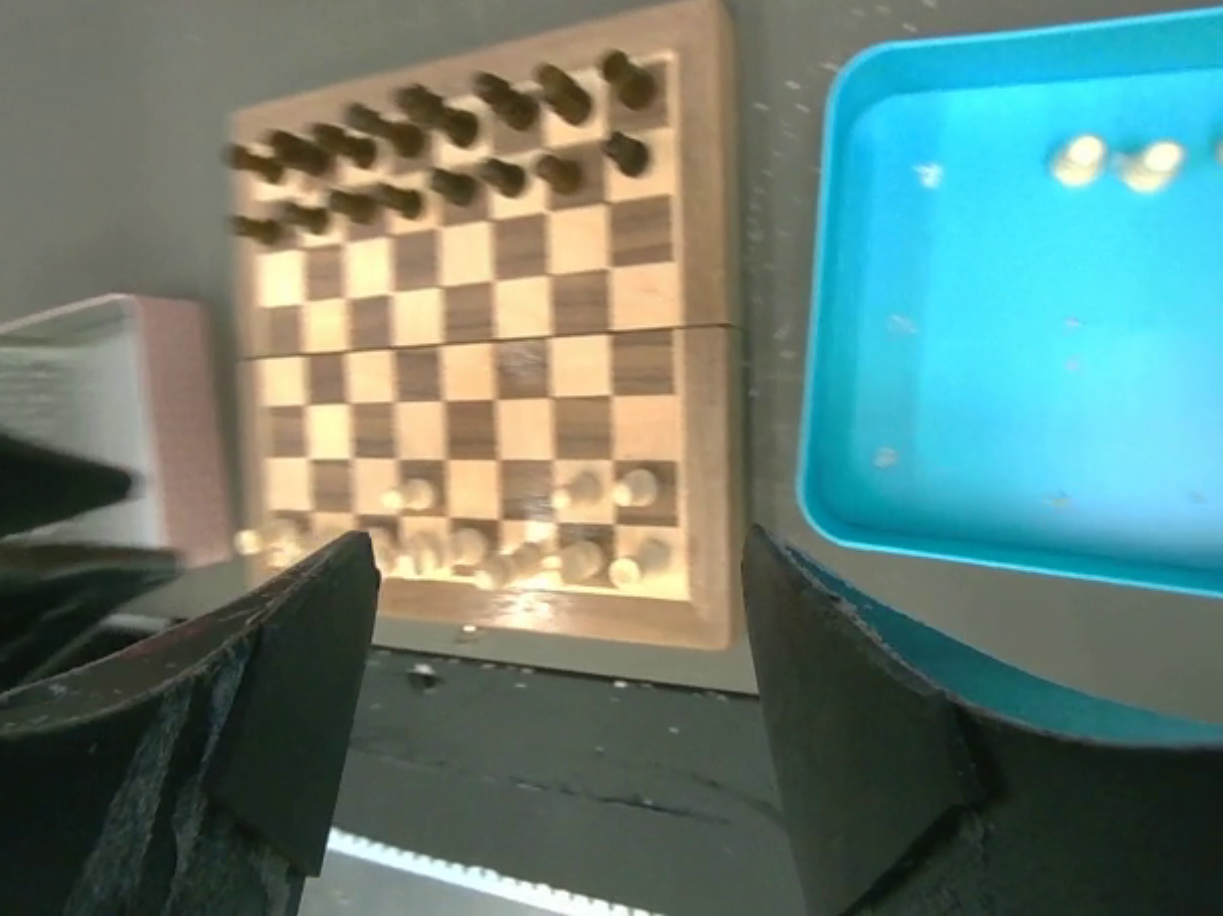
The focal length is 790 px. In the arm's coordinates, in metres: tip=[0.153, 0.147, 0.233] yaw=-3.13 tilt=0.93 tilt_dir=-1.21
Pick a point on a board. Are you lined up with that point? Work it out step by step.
Board: at (488, 352)
Spot straight below the gripper: (776, 478)
Error right in the image ≈ -0.135 m
Error up in the image ≈ 0.059 m
Image right, in the arm's axes = (cos(yaw), sin(yaw)) = (cos(-3.13), sin(-3.13)) = (-1.000, -0.012)
Image up, in the arm's axes = (-sin(yaw), cos(yaw)) = (0.012, -1.000)
Move = error right × image right + error up × image up = -0.135 × (-1.000, -0.012) + 0.059 × (0.012, -1.000) = (0.136, -0.057) m
Goal = tip + move = (0.153, 0.147) + (0.136, -0.057) = (0.289, 0.090) m
Length of the move = √(0.136² + (-0.057)²) = 0.147 m
Lined up (within 0.02 m)? 0.147 ≥ 0.02, so no
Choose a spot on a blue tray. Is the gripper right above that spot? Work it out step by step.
Blue tray: at (1015, 402)
Spot straight below the gripper: (776, 478)
Error right in the image ≈ 0.095 m
Error up in the image ≈ 0.033 m
Image right, in the arm's axes = (cos(yaw), sin(yaw)) = (cos(-3.13), sin(-3.13)) = (-1.000, -0.012)
Image up, in the arm's axes = (-sin(yaw), cos(yaw)) = (0.012, -1.000)
Move = error right × image right + error up × image up = 0.095 × (-1.000, -0.012) + 0.033 × (0.012, -1.000) = (-0.095, -0.034) m
Goal = tip + move = (0.153, 0.147) + (-0.095, -0.034) = (0.058, 0.113) m
Length of the move = √((-0.095)² + (-0.034)²) = 0.101 m
Lined up (within 0.02 m)? 0.101 ≥ 0.02, so no
